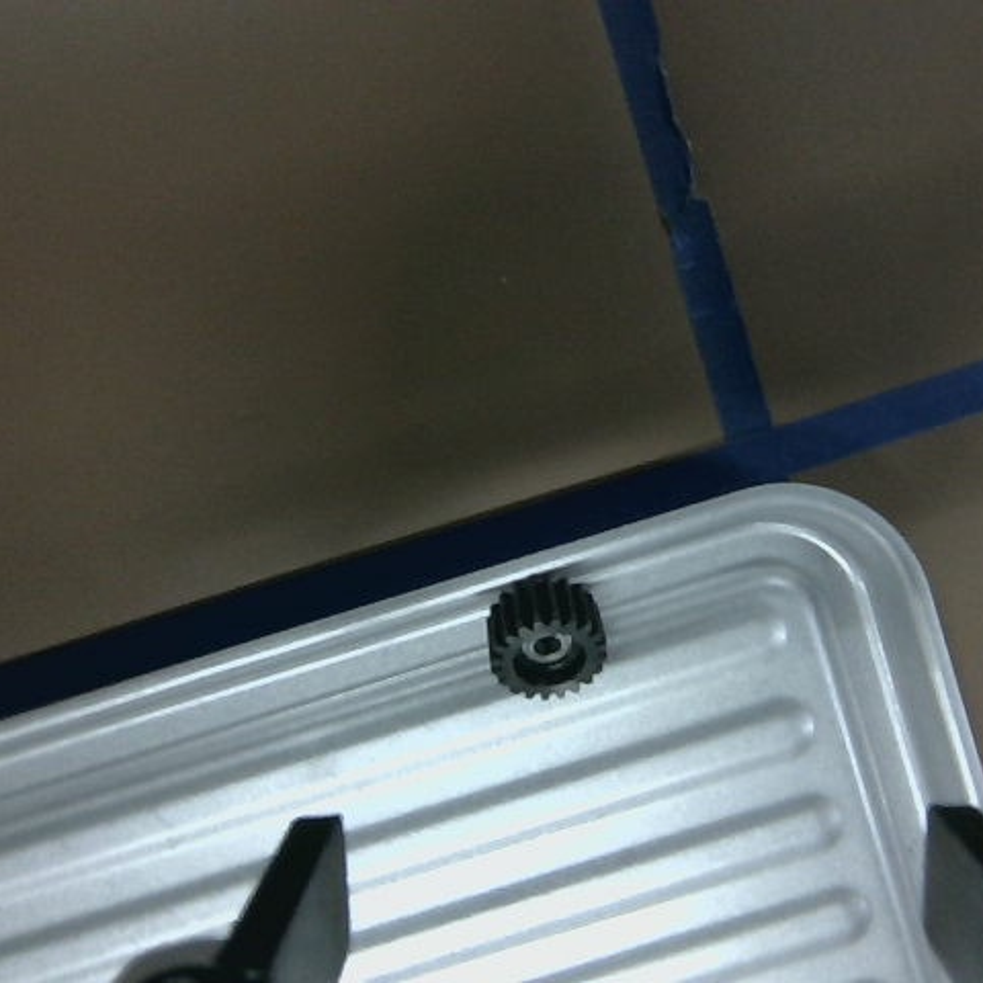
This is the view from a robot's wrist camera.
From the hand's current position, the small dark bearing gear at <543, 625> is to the left.
